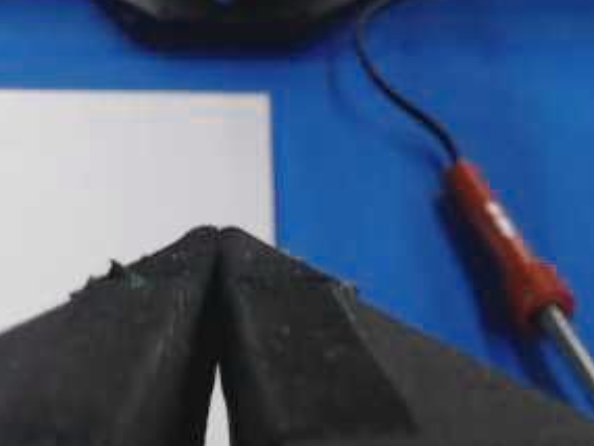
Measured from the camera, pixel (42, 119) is 66.1 cm away.
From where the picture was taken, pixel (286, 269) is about 13.9 cm away.
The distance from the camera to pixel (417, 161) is 64.6 cm.
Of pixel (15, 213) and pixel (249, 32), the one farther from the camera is pixel (249, 32).
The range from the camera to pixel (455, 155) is 61.9 cm.
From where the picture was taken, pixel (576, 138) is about 66.6 cm away.
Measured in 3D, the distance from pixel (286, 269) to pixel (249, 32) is 60.0 cm.
